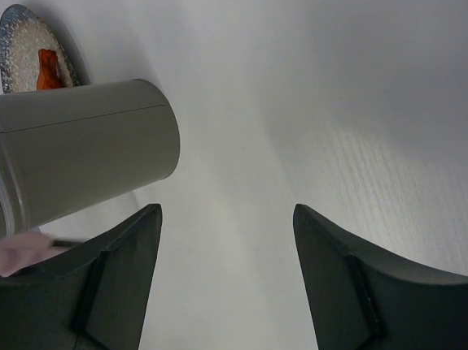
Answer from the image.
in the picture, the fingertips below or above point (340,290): above
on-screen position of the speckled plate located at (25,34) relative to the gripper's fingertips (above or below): above
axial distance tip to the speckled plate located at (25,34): 0.343 m
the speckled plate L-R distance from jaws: 0.279 m to the left
